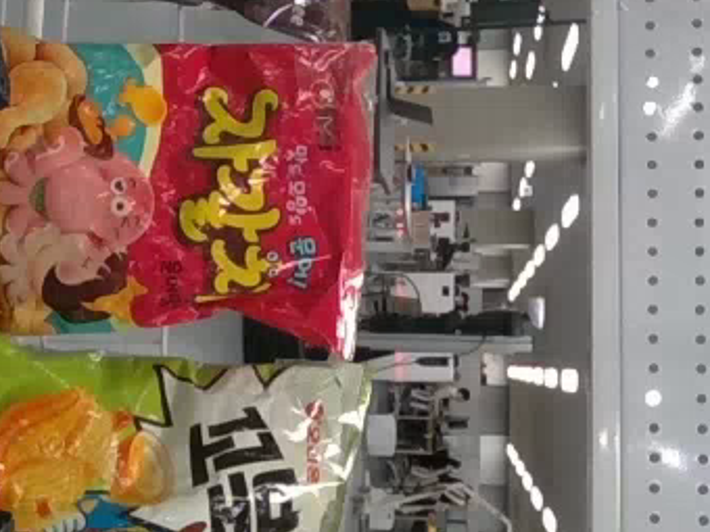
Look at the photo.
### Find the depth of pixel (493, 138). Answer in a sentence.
Its depth is about 677.2 centimetres.

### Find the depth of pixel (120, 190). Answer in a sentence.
Its depth is about 42.6 centimetres.

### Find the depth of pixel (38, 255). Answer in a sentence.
Its depth is about 41.8 centimetres.

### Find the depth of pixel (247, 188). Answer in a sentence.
Its depth is about 44.2 centimetres.

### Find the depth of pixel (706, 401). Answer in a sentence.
Its depth is about 44.1 centimetres.

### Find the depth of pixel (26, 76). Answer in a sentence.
Its depth is about 42.0 centimetres.

